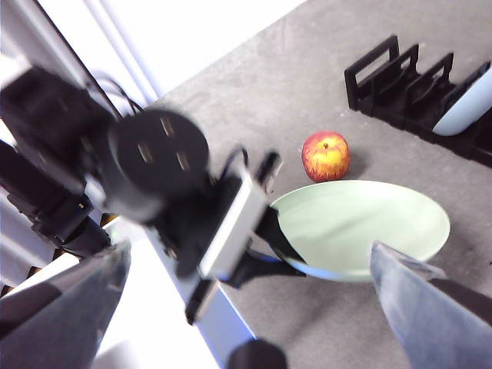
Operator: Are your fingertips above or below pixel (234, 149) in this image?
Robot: Below
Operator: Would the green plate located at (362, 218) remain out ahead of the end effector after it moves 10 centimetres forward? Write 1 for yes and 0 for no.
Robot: 1
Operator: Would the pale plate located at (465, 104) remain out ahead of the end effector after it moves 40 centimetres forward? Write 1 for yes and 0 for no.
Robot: 0
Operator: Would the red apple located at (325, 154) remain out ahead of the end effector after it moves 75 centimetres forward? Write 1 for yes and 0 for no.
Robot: 0
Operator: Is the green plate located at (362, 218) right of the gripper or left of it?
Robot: Right
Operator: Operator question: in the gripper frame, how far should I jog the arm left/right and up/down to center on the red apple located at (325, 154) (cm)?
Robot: Right 10.4 centimetres, down 6.7 centimetres
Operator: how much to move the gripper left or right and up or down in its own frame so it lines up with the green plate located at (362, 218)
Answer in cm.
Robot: Right 12.2 centimetres, down 10.1 centimetres
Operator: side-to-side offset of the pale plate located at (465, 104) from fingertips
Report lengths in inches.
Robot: Right 9.4 inches
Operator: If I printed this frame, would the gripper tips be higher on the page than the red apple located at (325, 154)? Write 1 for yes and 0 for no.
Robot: 0
